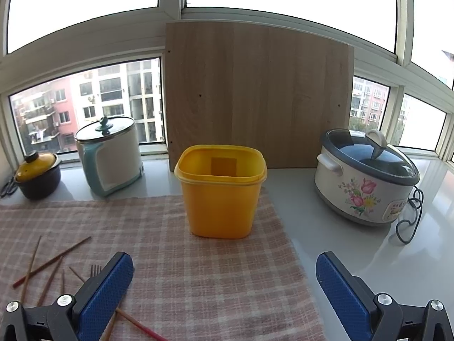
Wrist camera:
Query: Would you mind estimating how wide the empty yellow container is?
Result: 12.2 cm
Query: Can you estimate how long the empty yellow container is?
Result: 17.6 cm
